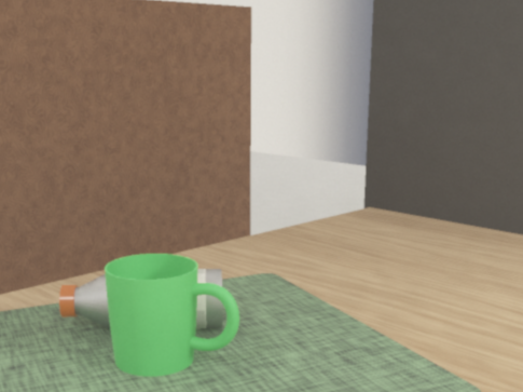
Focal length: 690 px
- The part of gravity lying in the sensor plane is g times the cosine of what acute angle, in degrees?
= 11
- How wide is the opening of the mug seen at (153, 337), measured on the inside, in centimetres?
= 7.3
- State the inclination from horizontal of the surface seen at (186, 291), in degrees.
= 88
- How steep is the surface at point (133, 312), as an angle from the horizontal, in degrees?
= 87
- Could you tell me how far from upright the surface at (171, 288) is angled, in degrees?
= 1
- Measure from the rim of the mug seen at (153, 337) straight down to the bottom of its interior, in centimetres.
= 7.6
